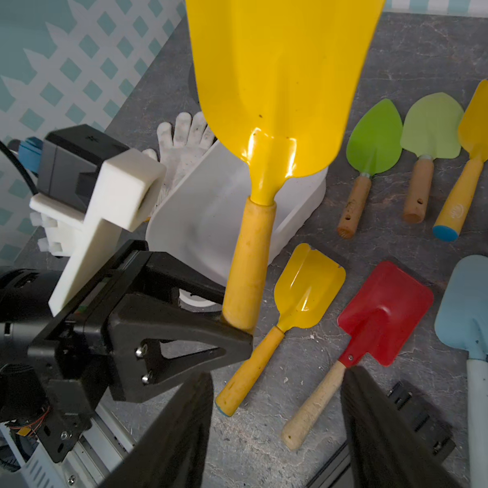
Prompt: If the red shovel at (384, 312) and the blade at (281, 85) swapped places, on which side of the blade at (281, 85) would the red shovel at (384, 312) then be in the image, right or left?
Response: left

Prompt: If a waterline drawn on the image rose steadily from its bottom edge, which of the red shovel at (384, 312) or the blade at (281, 85) would it reach first?
Response: the red shovel

Prompt: If the robot turns its camera a little to the right, does the red shovel at (384, 312) move toward the middle of the view?
Response: yes

